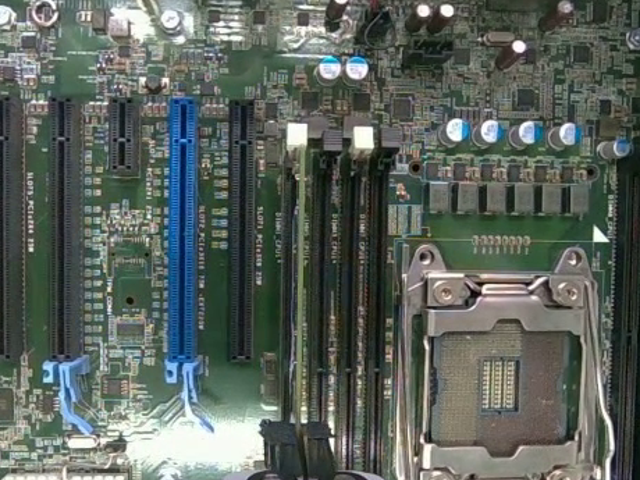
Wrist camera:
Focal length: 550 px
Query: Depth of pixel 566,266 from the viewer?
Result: 211 millimetres
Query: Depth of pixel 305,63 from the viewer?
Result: 200 millimetres
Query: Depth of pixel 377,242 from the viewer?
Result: 200 millimetres
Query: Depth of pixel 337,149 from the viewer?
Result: 181 millimetres
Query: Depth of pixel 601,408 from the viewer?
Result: 208 millimetres
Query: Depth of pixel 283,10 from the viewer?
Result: 199 millimetres
